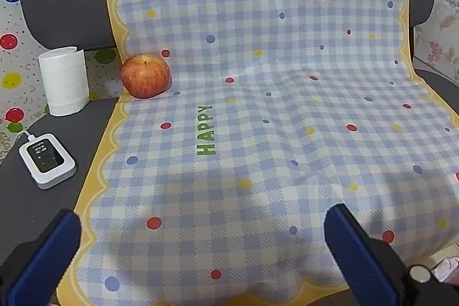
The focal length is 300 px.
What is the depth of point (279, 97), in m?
0.467
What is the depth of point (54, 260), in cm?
8.3
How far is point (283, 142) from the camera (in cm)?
37.2
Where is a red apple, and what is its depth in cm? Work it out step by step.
Pixel: (144, 72)
Edges: (122, 82), (169, 68)
Span in pixels = sqrt((169 - 122)^2 + (82 - 68)^2) = 49 px
Actual span ≈ 8.1 cm
Depth = focal length * actual span / span in pixels = 300 * 8.1 / 49 = 49.6 cm
